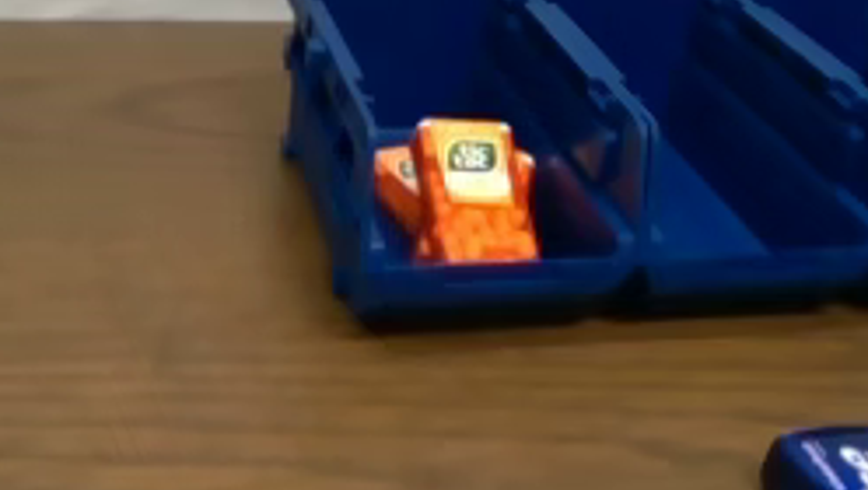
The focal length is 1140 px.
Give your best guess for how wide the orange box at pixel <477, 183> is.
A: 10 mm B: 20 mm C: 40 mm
C: 40 mm
